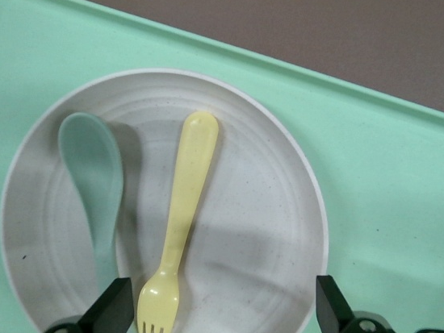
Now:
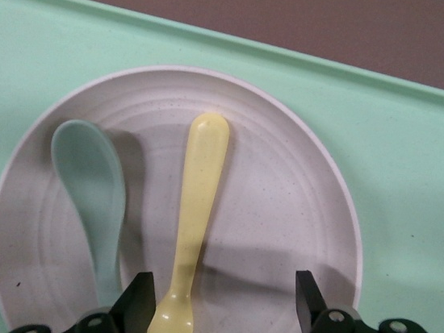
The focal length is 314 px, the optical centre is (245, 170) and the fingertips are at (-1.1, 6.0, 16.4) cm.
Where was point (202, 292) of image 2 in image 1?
[188, 271]
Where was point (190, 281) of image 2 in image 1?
[178, 261]
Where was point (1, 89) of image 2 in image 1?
[13, 81]
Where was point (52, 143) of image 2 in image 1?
[59, 132]
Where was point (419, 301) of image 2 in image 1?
[380, 288]
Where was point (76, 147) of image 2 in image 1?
[80, 137]
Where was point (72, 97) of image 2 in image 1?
[78, 93]
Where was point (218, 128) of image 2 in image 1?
[208, 126]
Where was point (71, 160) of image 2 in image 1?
[75, 149]
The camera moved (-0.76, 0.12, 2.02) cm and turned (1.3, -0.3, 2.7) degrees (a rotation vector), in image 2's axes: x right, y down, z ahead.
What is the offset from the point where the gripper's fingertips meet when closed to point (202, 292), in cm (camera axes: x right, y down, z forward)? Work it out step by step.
Match in image 1: (188, 271)
Lens distortion: small
Corrected for the turn = (188, 271) rotated by (-1.3, 0.3, -2.7) degrees = (194, 281)
Shift in y = 281 − 292 = -11 px
Pixels from centre = 281 − 170 = 111 px
Depth = (focal length × move down − pixels from centre × move ahead) ÷ shift = (314 × 0.12 − 111 × 2.02) ÷ (-11) = (37.68 − 224.22) ÷ (-11) = -186.54 ÷ (-11) = 17.0 cm
Right of the camera = (x − centre x) × depth ÷ focal length = (202 − 245) × 17.0 ÷ 314 = -2.3 cm
Down from the camera = (y − centre y) × depth ÷ focal length = (292 − 170) × 17.0 ÷ 314 = 6.6 cm
From the fingertips = (right, down, depth) − fingertips = (-2.3, 6.6, 17.0) − (-1.1, 6.0, 16.4) = (-1.2, 0.6, 0.6) cm
If I closed now, would that point be between the fingertips? yes
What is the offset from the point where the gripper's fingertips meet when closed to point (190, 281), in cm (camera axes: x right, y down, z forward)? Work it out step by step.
Match in image 1: (178, 261)
Lens distortion: small
Corrected for the turn = (178, 261) rotated by (-1.3, 0.3, -2.7) degrees = (184, 272)
Shift in y = 272 − 281 = -9 px, too small to triangulate
Depth by eye ≈ 17.4 cm
Right of the camera = (x − centre x) × depth ÷ focal length = (190 − 245) × 17.4 ÷ 314 = -3.0 cm
Down from the camera = (y − centre y) × depth ÷ focal length = (281 − 170) × 17.4 ÷ 314 = 6.2 cm
From the fingertips = (right, down, depth) − fingertips = (-3.0, 6.2, 17.4) − (-1.1, 6.0, 16.4) = (-1.9, 0.2, 1.0) cm
If I closed now, would that point be between the fingertips? maybe
